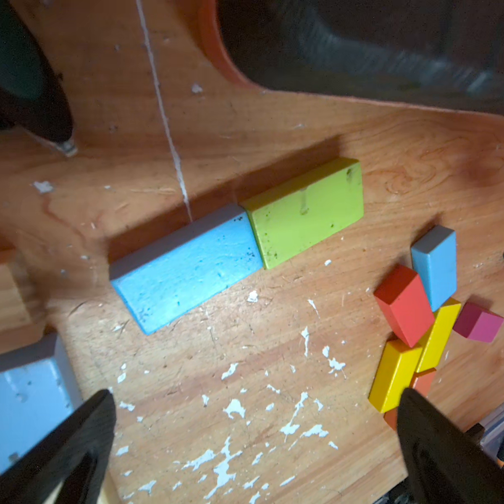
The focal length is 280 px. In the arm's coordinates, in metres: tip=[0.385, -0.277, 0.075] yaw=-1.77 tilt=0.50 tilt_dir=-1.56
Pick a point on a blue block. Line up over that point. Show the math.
Blue block: at (186, 268)
Spot straight below the gripper: (202, 314)
Error right in the image ≈ -0.008 m
Error up in the image ≈ 0.032 m
Image right, in the arm's axes = (cos(yaw), sin(yaw)) = (cos(-1.77), sin(-1.77)) = (-0.198, -0.980)
Image up, in the arm's axes = (-sin(yaw), cos(yaw)) = (0.980, -0.198)
Move = error right * image right + error up * image up = -0.008 * (-0.198, -0.980) + 0.032 * (0.980, -0.198) = (0.033, 0.002) m
Goal = tip + move = (0.385, -0.277) + (0.033, 0.002) = (0.418, -0.275) m
Length of the move = sqrt(0.033^2 + 0.002^2) = 0.033 m
Lined up already (within 0.02 m)? 0.033 >= 0.02, so no
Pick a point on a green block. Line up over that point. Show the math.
Green block: at (306, 209)
Spot straight below the gripper: (202, 314)
Error right in the image ≈ 0.049 m
Error up in the image ≈ 0.048 m
Image right, in the arm's axes = (cos(yaw), sin(yaw)) = (cos(-1.77), sin(-1.77)) = (-0.198, -0.980)
Image up, in the arm's axes = (-sin(yaw), cos(yaw)) = (0.980, -0.198)
Move = error right * image right + error up * image up = 0.049 * (-0.198, -0.980) + 0.048 * (0.980, -0.198) = (0.037, -0.058) m
Goal = tip + move = (0.385, -0.277) + (0.037, -0.058) = (0.422, -0.335) m
Length of the move = sqrt(0.037^2 + (-0.058)^2) = 0.069 m
Lined up already (within 0.02 m)? 0.069 >= 0.02, so no
